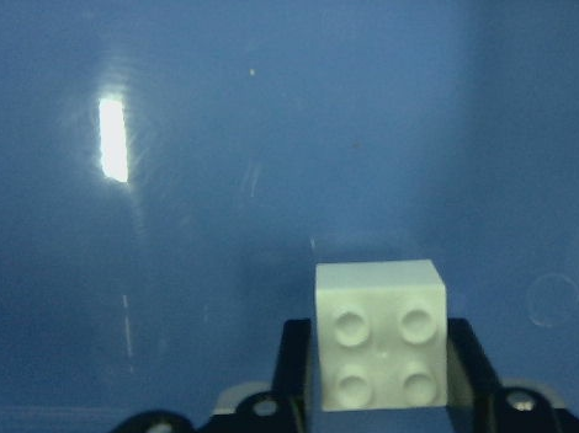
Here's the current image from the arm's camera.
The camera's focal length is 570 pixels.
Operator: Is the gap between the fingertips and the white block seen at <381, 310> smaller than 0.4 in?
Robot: No.
